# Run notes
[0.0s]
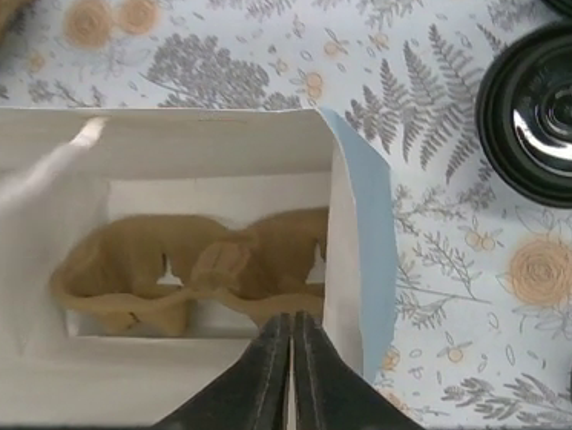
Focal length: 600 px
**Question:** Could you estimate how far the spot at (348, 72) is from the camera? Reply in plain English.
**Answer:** The z-distance from the camera to the spot at (348, 72) is 0.410 metres.

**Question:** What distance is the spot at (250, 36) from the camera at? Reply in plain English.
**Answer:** In camera coordinates, the spot at (250, 36) has a depth of 0.427 metres.

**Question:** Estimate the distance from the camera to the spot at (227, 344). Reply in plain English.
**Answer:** From where the picture was taken, the spot at (227, 344) is about 0.391 metres away.

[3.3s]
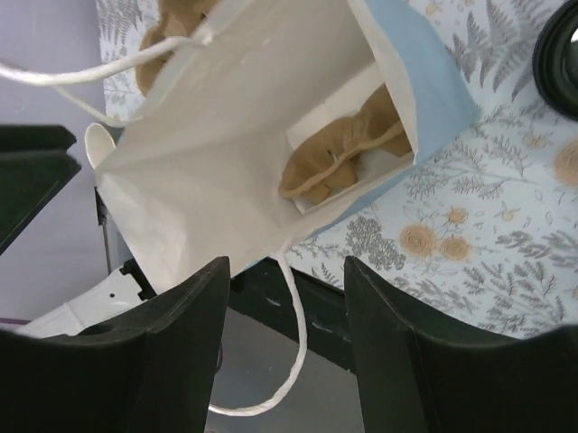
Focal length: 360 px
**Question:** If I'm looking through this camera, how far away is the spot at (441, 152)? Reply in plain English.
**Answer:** The z-distance from the camera to the spot at (441, 152) is 0.377 metres.

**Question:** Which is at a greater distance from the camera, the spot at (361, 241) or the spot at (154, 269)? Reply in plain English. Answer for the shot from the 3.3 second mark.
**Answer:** Measured from the camera, the farther of the spot at (361, 241) and the spot at (154, 269) is the spot at (361, 241).

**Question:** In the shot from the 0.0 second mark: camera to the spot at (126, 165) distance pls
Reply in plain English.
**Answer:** The distance between the lens and the spot at (126, 165) is 0.384 metres.

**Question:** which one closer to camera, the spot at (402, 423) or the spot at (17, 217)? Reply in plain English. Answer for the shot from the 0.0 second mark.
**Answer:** Comparing the spot at (402, 423) with the spot at (17, 217), the nearer to the camera is the spot at (402, 423).

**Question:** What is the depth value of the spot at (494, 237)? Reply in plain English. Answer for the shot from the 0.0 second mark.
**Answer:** The spot at (494, 237) lies at roughly 0.387 metres from the camera.

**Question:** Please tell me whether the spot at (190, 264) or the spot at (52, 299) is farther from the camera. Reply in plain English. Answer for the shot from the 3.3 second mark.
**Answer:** Of the spot at (190, 264) and the spot at (52, 299), the more remote from the camera is the spot at (52, 299).

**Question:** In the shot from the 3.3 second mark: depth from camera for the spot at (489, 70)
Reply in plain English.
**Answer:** Looking through the camera, the spot at (489, 70) is about 0.333 metres away.

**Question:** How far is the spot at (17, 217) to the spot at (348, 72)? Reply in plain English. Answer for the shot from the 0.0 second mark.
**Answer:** Between the spot at (17, 217) and the spot at (348, 72), the distance is 0.226 metres.

